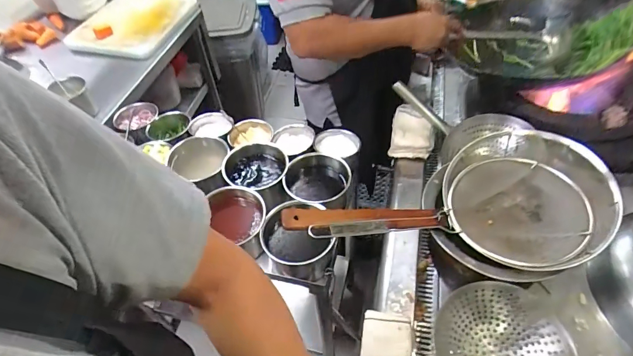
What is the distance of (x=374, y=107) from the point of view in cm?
106.9

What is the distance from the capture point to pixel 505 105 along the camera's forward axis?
94.2 centimetres

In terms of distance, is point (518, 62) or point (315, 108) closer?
point (518, 62)

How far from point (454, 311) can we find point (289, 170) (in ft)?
1.576

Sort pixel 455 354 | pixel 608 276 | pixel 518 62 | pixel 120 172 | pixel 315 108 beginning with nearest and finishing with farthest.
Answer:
pixel 120 172
pixel 455 354
pixel 608 276
pixel 518 62
pixel 315 108

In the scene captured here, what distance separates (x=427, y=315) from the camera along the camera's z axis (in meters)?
0.760

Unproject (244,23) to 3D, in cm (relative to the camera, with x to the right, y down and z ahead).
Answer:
(-30.6, -66.1, 157.4)

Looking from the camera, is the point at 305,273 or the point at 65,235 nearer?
the point at 65,235

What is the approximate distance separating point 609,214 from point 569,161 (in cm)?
21.9

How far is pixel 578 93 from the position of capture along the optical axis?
100.1 cm

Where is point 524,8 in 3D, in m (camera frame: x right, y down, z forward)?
(0.563, -0.458, 0.997)

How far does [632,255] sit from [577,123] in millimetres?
349

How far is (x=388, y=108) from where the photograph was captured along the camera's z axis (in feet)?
3.482

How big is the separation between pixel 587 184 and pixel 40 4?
181.7 cm

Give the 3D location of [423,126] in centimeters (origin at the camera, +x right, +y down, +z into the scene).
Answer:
(28.0, -13.4, 96.1)

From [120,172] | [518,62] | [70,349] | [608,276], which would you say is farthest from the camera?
[518,62]

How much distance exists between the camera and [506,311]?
69.6cm

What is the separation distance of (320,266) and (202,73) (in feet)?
3.725

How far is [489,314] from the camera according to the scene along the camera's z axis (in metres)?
0.702

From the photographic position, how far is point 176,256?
28.3 centimetres

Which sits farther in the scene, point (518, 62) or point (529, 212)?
point (518, 62)

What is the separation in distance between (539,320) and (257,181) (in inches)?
25.93

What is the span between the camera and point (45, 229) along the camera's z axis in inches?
7.56
